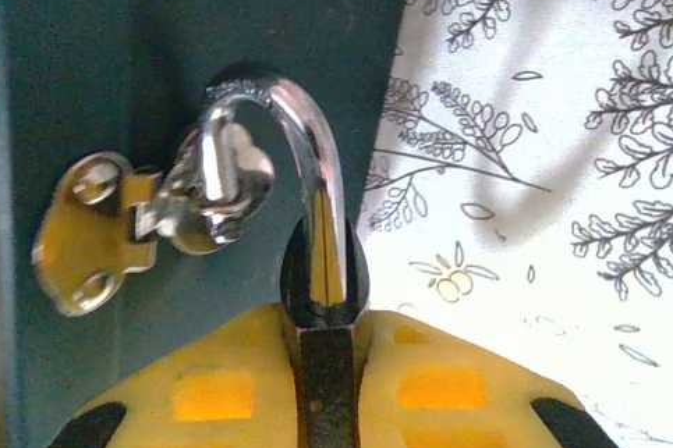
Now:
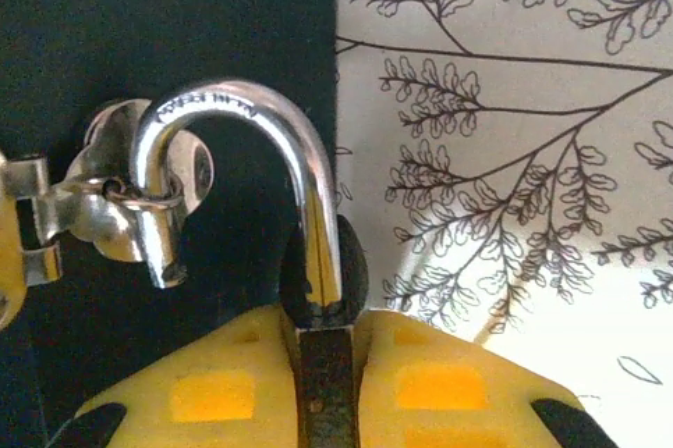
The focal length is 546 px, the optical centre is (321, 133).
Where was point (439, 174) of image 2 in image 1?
[668, 90]
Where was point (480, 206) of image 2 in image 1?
out of view
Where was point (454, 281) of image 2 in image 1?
out of view
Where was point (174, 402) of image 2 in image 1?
on the gripper
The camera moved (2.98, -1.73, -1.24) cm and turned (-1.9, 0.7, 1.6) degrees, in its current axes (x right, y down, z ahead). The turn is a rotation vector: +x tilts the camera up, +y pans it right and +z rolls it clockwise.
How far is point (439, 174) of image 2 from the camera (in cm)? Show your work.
In image 1: (668, 90)
Lens distortion: small
With the camera's turn undone = (668, 90) rotated by (1.9, -0.7, -1.6) degrees = (658, 63)
Shift in x = 658 - 439 = 219 px
Pixels from centre = 658 - 321 = 337 px
Depth = (focal length × move right - pixels from centre × move ahead) / shift = (546 × 2.98 - 337 × (-1.24)) / 219 = (1627.08 - (-417.88)) / 219 = 2044.96 / 219 = 9.3 cm
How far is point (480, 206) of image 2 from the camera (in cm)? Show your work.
In image 1: out of view, so can't triangulate
Estimated depth ≈ 8.8 cm
